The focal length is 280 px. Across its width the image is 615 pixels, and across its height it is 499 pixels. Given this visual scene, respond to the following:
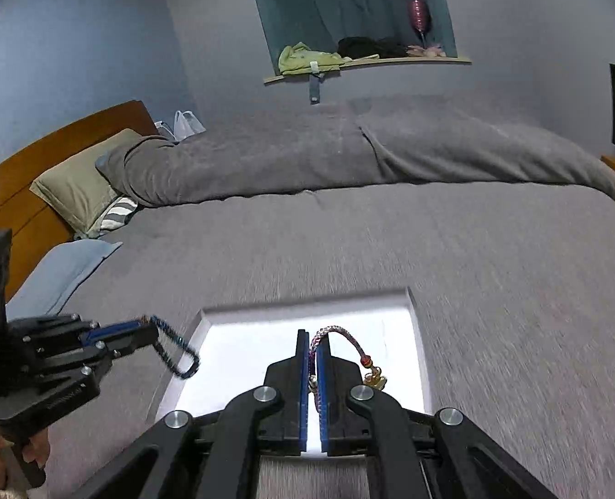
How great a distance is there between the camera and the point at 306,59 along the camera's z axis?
1802 millimetres

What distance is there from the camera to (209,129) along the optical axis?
1.338 metres

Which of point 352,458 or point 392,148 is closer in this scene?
point 352,458

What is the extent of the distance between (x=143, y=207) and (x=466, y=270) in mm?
1126

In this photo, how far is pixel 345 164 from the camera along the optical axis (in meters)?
0.682

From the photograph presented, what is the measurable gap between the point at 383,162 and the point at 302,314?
1.474 feet

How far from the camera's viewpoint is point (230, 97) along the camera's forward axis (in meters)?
2.071

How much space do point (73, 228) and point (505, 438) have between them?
4.701ft

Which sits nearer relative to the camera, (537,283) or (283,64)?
(537,283)

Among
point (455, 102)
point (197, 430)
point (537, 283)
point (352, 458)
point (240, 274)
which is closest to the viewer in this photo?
point (197, 430)

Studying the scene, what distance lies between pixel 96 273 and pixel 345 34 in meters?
2.677

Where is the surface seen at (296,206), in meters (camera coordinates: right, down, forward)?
(-0.025, -0.101, 0.660)

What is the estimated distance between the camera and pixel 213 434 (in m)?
0.066

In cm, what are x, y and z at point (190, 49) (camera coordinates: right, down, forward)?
(-101.6, -177.8, 184.6)

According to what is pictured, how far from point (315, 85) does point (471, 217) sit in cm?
190.5

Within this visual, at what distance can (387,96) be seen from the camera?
1.088m

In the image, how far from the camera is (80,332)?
6.32 inches

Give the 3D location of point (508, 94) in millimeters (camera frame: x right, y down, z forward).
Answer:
(1557, -1260, 1539)

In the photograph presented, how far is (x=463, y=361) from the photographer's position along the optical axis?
0.246 m

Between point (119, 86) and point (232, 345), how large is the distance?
1.996 meters

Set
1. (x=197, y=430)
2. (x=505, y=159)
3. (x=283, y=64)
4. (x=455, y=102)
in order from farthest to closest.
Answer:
(x=283, y=64), (x=455, y=102), (x=505, y=159), (x=197, y=430)

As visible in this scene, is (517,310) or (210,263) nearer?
(517,310)

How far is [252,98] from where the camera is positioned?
2055 millimetres
